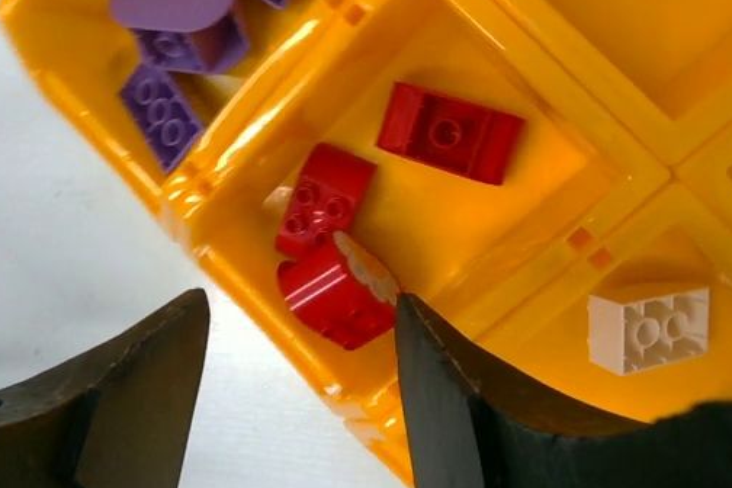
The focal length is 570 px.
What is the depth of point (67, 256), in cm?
35.4
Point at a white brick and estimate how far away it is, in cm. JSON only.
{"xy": [649, 324], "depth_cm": 23.9}
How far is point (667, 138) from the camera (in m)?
0.179
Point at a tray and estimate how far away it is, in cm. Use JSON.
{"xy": [323, 26], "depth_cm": 20.4}
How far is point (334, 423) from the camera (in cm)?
32.2
